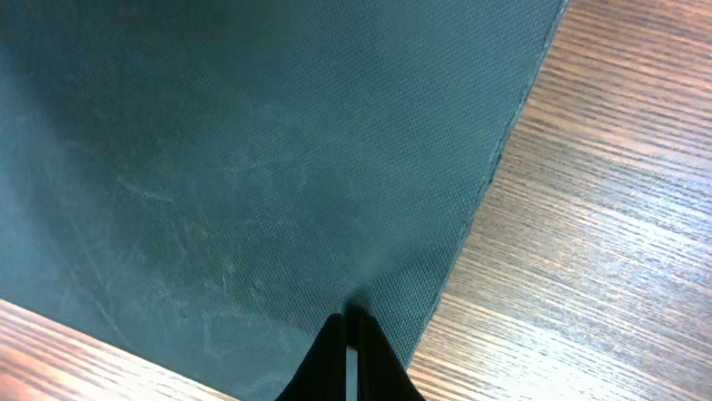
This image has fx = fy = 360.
> How far is point (505,179) from me, looking through this camera (metres)?
0.163
> How far is point (632,332) from me, looking through this camera (metres)?
0.167
> How far is point (89,358) from me, looking through this camera (metres)?
0.224
> How far is point (527,253) from me, looking through this camera (metres)?
0.168
> How far is point (501,261) from me, looking through this camera (metres)?
0.171
> How far is point (559,143) from me, looking through this camera (metres)?
0.157
